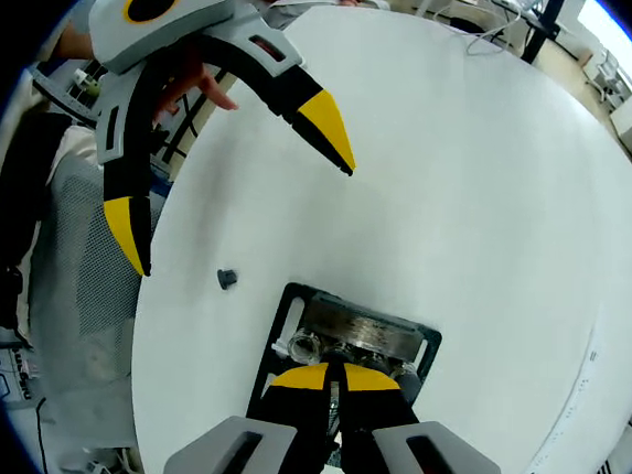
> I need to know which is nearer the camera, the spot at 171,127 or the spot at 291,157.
the spot at 291,157
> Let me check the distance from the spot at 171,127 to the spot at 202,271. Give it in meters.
1.334 m
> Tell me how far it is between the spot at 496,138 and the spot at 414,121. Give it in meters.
0.104 m
